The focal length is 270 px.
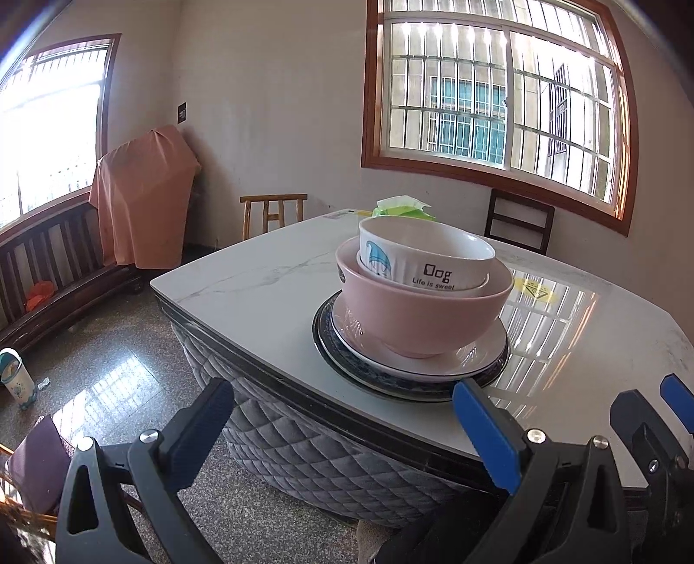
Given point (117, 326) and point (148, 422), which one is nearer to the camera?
point (148, 422)

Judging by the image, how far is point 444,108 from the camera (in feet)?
3.674

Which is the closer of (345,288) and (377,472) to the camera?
(345,288)

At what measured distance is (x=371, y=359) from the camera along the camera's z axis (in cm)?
19.4

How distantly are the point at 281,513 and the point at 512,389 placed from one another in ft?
2.555

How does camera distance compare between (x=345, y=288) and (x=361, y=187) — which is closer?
(x=345, y=288)

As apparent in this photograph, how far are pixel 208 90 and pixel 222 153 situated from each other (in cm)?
65.9

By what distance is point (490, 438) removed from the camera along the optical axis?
7.1cm

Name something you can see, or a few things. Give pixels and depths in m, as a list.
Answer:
- white marble table (268, 277): 0.406 m

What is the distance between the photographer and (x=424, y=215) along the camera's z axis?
578 millimetres

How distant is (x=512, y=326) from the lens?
0.302m

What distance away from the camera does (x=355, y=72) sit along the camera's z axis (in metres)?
1.051

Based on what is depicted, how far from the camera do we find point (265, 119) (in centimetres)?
141.0

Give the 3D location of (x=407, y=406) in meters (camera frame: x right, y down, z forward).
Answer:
(0.054, 0.087, 0.201)

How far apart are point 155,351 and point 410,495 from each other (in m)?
1.444

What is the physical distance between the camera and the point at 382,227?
0.752 ft

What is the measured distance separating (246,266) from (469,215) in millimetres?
1117

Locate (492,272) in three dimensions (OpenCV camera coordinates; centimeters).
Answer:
(12.2, -2.3, 19.2)
